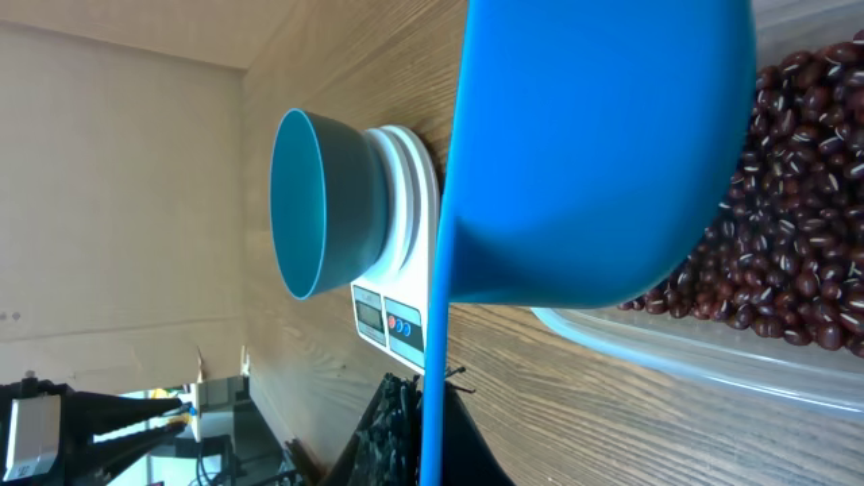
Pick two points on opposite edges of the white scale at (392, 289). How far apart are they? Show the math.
Actual size ≈ 22.0 cm
Opposite edges: (386, 352), (406, 129)
Apparent size = sqrt((406 - 386)^2 + (352 - 129)^2) = 224 px
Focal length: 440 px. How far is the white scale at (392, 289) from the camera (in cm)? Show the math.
Distance = focal length * actual size / apparent size = 440 * 22.0 / 224 = 43.2 cm
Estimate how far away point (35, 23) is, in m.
0.828
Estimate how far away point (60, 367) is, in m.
0.953
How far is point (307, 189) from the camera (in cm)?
45.2
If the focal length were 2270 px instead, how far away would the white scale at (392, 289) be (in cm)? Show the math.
Distance = focal length * actual size / apparent size = 2270 * 22.0 / 224 = 222.9 cm
